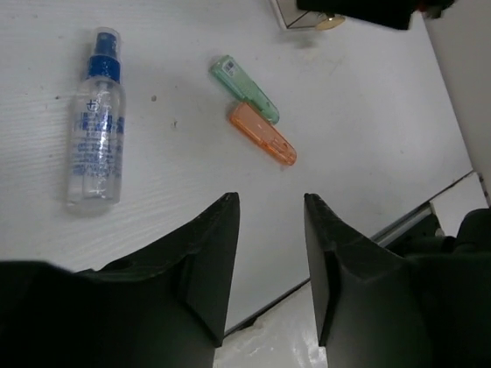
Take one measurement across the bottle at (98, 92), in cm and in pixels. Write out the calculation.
Physical span: about 13.8 cm
Opposite edges: (91, 211), (102, 28)
Span in the image = sqrt((102 - 91)^2 + (211 - 28)^2) = 183 px
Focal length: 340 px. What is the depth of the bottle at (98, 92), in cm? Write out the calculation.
Distance = focal length * physical span / span in the image = 340 * 13.8 / 183 = 25.6 cm
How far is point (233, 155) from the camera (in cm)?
33.0
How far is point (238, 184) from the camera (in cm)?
32.7
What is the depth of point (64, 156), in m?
0.242
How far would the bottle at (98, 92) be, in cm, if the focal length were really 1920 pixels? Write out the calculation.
Distance = focal length * physical span / span in the image = 1920 * 13.8 / 183 = 144.8 cm
